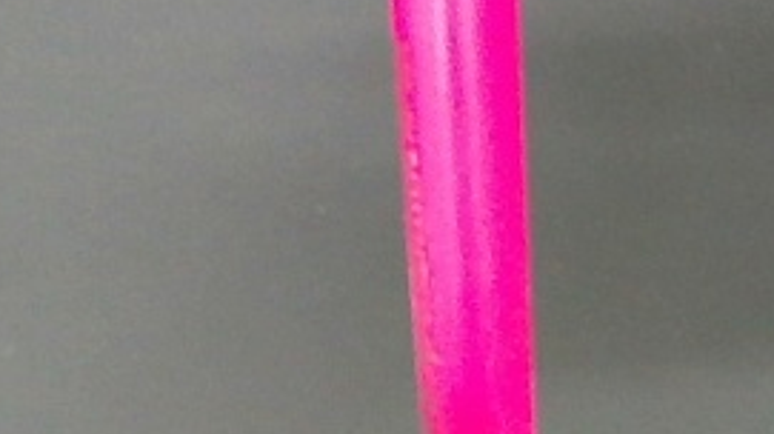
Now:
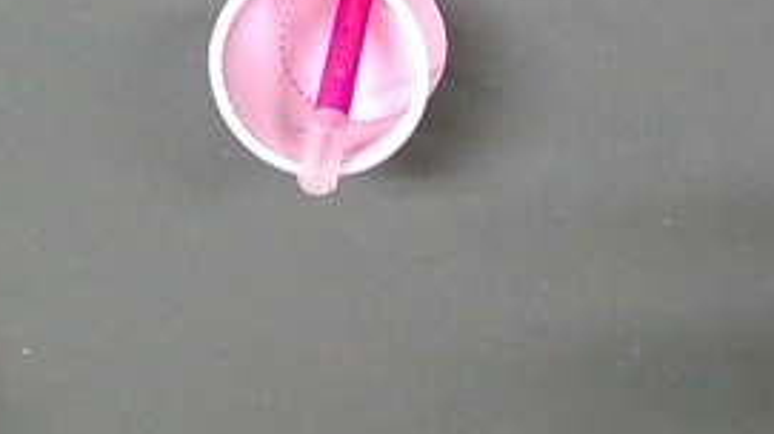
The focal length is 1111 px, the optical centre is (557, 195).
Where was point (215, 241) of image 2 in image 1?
[233, 1]
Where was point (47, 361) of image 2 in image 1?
[1, 176]
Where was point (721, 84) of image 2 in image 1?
out of view
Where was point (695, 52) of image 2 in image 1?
out of view
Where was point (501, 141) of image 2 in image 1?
out of view
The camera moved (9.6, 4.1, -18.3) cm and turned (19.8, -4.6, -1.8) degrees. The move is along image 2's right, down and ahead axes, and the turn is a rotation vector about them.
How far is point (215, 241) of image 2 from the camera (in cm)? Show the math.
In image 1: (233, 1)
Lens distortion: small
Corrected for the turn = (233, 1) rotated by (-19.8, 4.6, 1.8) degrees = (329, 380)
Shift in y = 380 - 241 = 139 px
Pixels from centre = 380 - 195 = 185 px
Depth = (focal length * move down - pixels from centre * move ahead) / shift = (1111 * 4.1 - 185 * (-18.3)) / 139 = (4555.1 - (-3385.5)) / 139 = 7940.6 / 139 = 57.1 cm
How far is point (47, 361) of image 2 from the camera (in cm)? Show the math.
In image 1: (1, 176)
Lens distortion: small
Corrected for the turn = (1, 176) rotated by (-19.8, 4.6, 1.8) degrees = (78, 550)
Shift in y = 550 - 361 = 189 px
Pixels from centre = 550 - 195 = 355 px
Depth = (focal length * move down - pixels from centre * move ahead) / shift = (1111 * 4.1 - 355 * (-18.3)) / 189 = (4555.1 - (-6496.5)) / 189 = 11051.6 / 189 = 58.5 cm
